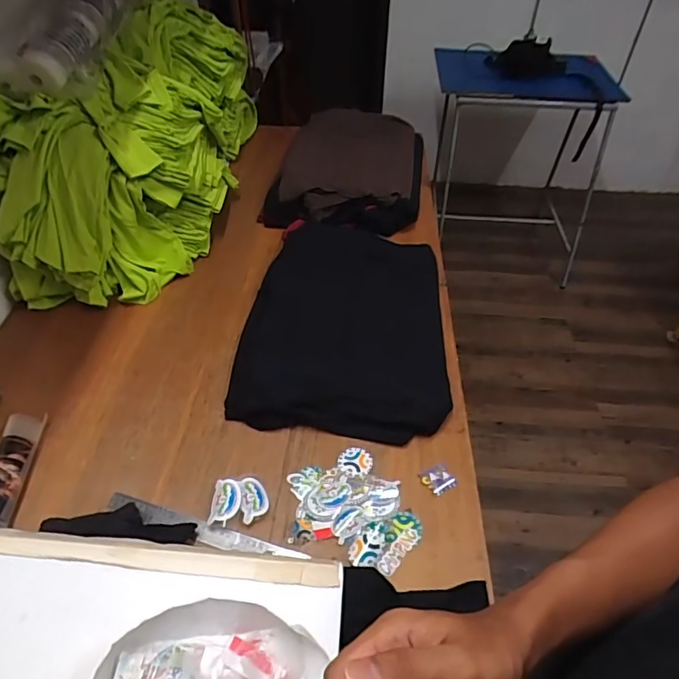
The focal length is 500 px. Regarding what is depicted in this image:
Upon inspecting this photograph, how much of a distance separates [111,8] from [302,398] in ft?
3.15

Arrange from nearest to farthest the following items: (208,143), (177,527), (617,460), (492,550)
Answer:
(177,527), (208,143), (492,550), (617,460)

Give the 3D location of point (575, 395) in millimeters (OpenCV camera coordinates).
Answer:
(928, 221, 1973)

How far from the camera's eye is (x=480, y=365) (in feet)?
6.67

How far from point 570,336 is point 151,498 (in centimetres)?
197.7

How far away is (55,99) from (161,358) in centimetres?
50.4

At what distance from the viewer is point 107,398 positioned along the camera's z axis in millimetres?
863

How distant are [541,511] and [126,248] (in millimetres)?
1437

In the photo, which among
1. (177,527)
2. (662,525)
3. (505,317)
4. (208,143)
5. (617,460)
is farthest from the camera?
(505,317)

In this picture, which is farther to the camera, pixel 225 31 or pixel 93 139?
pixel 225 31

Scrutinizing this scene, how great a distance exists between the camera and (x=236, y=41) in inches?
49.62

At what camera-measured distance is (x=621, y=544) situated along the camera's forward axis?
1.212ft

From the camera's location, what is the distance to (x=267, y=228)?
1.23 meters

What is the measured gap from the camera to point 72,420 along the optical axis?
2.714 feet

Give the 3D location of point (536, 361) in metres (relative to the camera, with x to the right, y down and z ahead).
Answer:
(0.826, 0.092, 2.100)

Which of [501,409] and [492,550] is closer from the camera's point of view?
[492,550]

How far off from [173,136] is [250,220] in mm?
291

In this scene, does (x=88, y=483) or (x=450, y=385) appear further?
(x=450, y=385)

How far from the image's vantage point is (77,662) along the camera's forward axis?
0.46m

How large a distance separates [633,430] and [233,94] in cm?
177.1

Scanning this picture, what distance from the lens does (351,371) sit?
0.89 meters

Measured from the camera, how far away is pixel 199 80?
122.3 cm

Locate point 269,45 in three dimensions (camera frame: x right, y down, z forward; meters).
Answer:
(-0.291, -1.218, 2.083)
